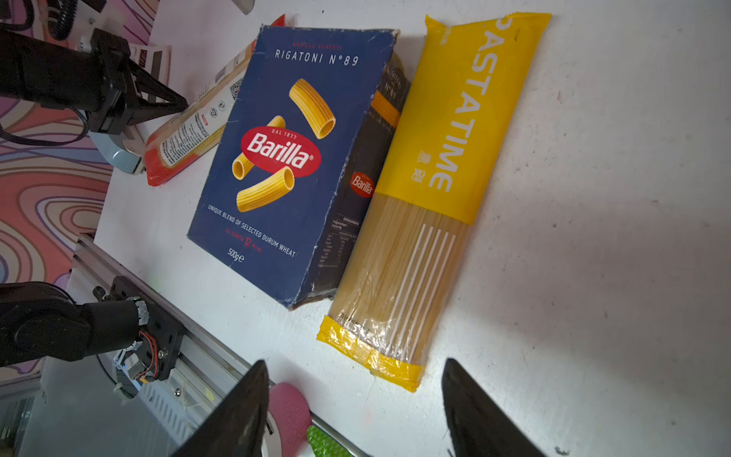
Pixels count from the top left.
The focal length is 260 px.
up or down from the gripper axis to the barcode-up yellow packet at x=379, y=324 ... down
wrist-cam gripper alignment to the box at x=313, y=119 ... 3 cm to the left / 7 cm up
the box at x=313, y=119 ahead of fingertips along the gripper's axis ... 15 cm
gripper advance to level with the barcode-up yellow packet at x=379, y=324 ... 8 cm
